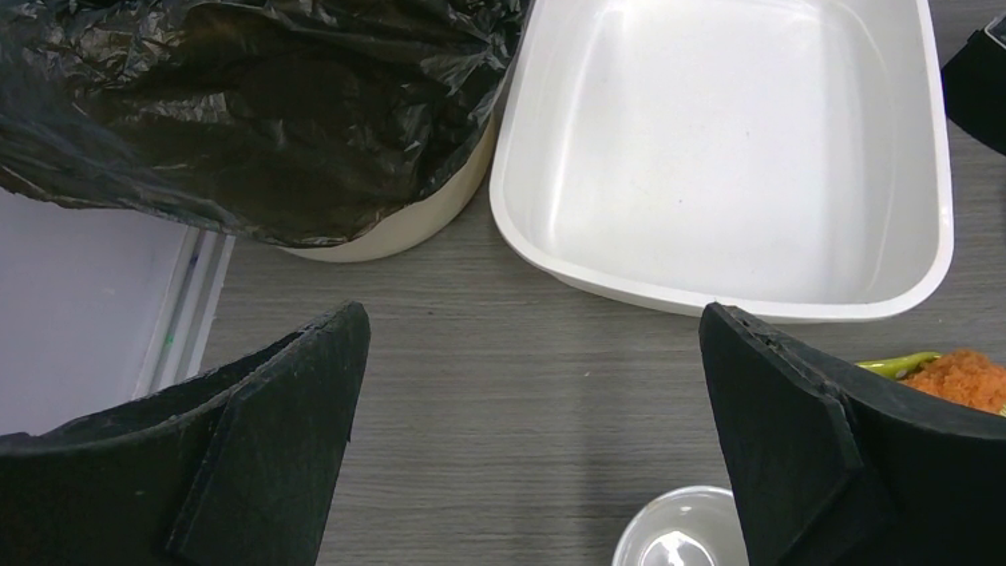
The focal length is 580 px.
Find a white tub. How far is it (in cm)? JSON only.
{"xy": [721, 171], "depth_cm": 44.4}
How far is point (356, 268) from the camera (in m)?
0.426
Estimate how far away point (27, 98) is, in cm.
20.4
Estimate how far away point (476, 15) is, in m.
0.255
